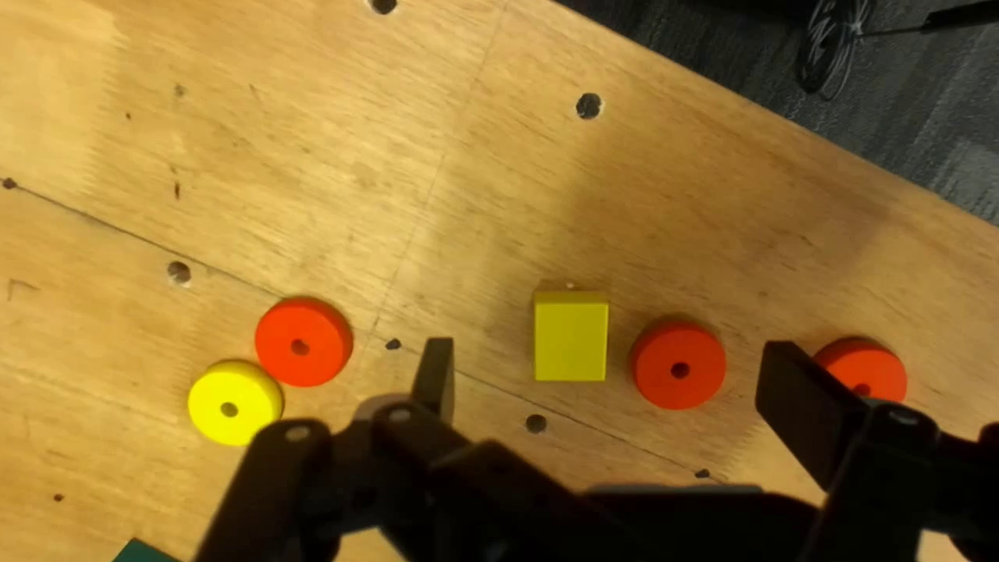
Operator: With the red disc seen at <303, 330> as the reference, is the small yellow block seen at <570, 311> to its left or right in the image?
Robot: right
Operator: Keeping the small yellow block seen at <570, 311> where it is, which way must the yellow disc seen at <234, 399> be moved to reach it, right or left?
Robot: right
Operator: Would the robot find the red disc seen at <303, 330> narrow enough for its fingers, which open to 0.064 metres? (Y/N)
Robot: Y
